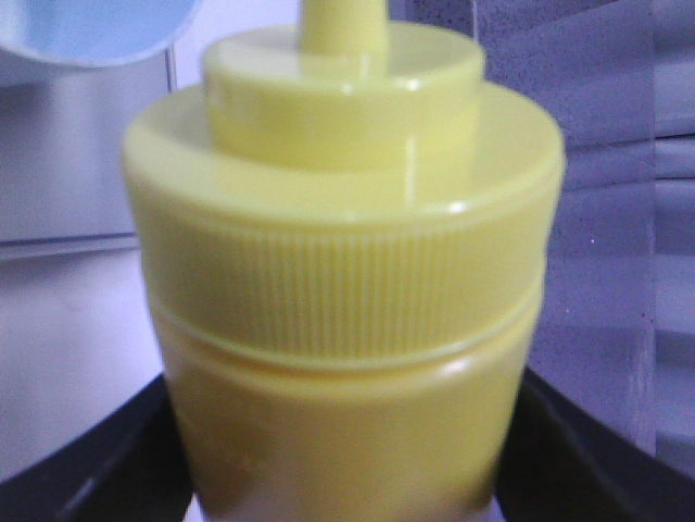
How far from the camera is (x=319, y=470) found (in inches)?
2.83

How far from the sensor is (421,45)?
0.073 m

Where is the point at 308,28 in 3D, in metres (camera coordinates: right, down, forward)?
(-0.005, -0.028, 0.069)

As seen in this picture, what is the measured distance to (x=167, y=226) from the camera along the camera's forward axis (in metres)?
0.061

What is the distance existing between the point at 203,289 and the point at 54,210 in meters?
0.143

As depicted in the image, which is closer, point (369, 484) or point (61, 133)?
point (369, 484)

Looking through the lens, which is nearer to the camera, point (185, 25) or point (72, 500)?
point (72, 500)

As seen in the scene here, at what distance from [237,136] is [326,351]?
0.028 metres

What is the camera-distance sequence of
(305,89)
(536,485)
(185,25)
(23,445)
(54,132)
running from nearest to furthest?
(305,89)
(536,485)
(185,25)
(54,132)
(23,445)

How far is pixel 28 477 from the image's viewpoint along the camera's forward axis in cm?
7.2

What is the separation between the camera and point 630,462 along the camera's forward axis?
7.3cm

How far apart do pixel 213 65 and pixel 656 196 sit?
895 mm

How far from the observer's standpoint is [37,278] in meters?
0.210

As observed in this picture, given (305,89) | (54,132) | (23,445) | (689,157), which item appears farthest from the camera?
(689,157)

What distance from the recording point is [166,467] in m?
0.084

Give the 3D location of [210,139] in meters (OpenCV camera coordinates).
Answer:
(-0.018, -0.014, 0.070)

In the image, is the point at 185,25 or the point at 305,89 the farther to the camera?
the point at 185,25

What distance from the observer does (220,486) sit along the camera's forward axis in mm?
83

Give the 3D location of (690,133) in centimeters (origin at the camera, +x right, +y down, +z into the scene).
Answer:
(50.0, -16.7, 78.0)

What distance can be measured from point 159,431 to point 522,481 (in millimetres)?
59

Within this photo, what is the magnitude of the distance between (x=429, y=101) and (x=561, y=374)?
42.1cm

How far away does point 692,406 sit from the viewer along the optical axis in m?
0.815
